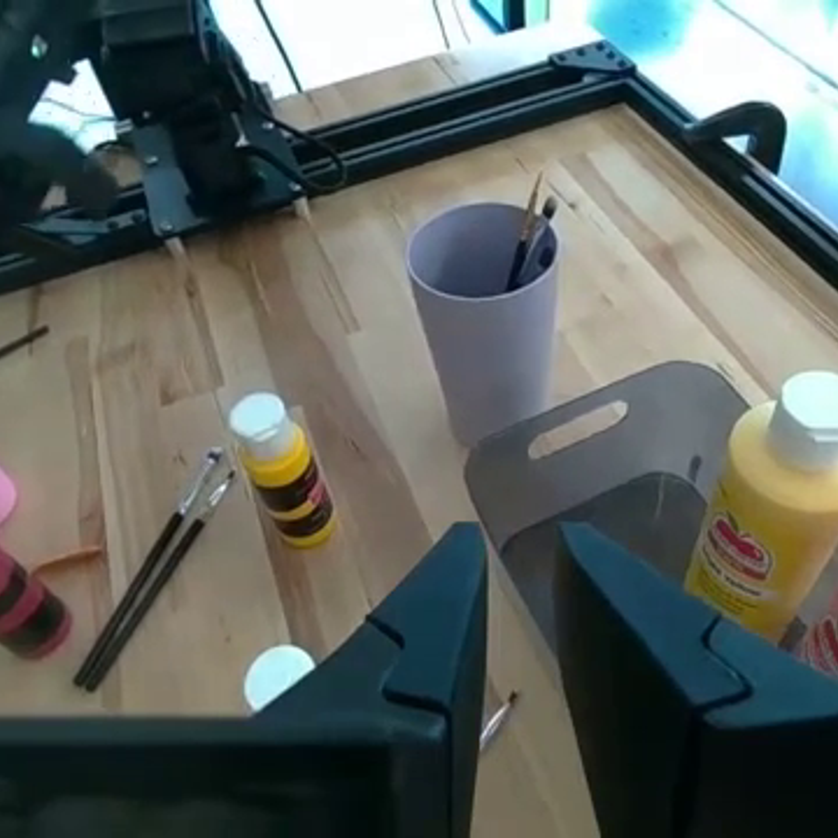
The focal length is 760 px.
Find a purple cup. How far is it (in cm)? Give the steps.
Position in the image: (485, 322)
Opposite edges: (427, 336), (555, 301)
Size in pixels = √((555 − 427)² + (336 − 301)²) = 133 px
True size ≈ 6.5 cm
Distance = focal length × true size / size in pixels = 760 × 6.5 / 133 = 37.1 cm
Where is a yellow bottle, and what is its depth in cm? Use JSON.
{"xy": [801, 462], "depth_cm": 24.9}
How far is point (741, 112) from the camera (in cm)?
58.2
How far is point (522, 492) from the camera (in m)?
0.387
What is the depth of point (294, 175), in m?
0.594
